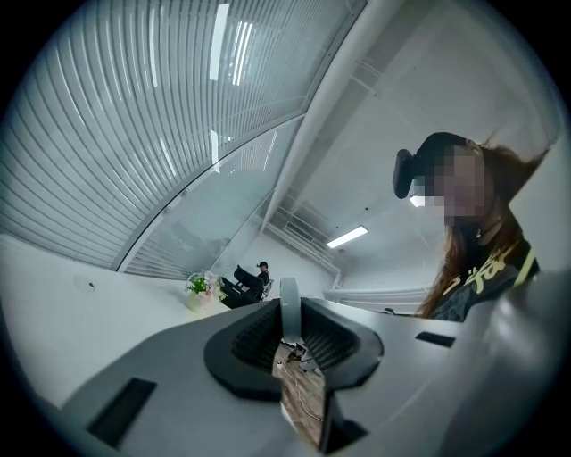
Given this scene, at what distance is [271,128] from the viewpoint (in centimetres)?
71.3

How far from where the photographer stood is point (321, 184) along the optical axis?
2627 millimetres

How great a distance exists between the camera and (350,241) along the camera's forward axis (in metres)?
3.432

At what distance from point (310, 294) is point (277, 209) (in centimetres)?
259.3

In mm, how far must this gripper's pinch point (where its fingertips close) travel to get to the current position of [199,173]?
570

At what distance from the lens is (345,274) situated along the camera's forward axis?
3.886 meters

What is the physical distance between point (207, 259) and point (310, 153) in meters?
2.380

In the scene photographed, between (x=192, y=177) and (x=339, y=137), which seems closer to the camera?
(x=192, y=177)

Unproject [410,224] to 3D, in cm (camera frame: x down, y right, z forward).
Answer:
(-12.0, 247.2, 211.8)

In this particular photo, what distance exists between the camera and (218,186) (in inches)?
25.51

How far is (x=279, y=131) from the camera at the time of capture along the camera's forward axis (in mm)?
868

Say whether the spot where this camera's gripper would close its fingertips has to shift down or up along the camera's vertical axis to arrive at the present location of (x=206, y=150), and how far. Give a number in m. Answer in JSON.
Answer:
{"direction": "up", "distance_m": 0.358}

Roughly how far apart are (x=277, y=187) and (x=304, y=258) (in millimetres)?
2569

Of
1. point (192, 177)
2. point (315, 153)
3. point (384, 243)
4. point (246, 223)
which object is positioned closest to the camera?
point (192, 177)

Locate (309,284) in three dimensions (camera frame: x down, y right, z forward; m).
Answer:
(1.562, 0.654, 3.719)

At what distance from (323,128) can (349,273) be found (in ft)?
12.362

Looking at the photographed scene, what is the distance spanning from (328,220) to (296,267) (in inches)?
63.33

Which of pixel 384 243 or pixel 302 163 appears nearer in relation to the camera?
pixel 302 163

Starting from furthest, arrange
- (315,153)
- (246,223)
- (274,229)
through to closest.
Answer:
(274,229) > (315,153) > (246,223)

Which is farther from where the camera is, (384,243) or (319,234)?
(319,234)

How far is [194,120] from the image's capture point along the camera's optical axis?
0.938 ft

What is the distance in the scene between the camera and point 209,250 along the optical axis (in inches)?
40.20

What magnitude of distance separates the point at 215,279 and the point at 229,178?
1.780 ft

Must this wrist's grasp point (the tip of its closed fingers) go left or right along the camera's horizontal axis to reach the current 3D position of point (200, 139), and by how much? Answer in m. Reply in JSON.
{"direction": "left", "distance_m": 0.304}

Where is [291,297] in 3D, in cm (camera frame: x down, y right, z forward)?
(5.2, 0.4, 9.8)

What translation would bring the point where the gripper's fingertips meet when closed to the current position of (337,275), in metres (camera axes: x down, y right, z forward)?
(1.284, 1.512, 3.646)

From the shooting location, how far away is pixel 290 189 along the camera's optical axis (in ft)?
10.631
